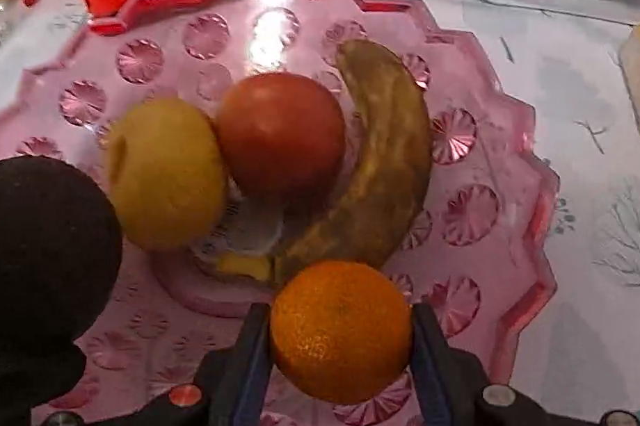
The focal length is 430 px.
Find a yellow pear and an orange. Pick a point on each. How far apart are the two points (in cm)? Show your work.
Yellow pear: pixel (165, 171), depth: about 16.1 cm
Orange: pixel (342, 331), depth: about 9.5 cm
Offset in the image plane: about 8.3 cm
Depth offset = 16.1 - 9.5 = 6.6 cm
Distance = sqrt(offset in the image plane^2 + depth offset^2) = sqrt(8.3^2 + 6.6^2) = 10.6 cm
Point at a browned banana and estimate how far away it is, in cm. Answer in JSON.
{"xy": [380, 157], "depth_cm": 17.4}
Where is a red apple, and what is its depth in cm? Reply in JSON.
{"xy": [283, 136], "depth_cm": 17.4}
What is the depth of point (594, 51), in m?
0.305
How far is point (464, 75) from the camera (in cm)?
19.3
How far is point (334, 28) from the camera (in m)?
0.229
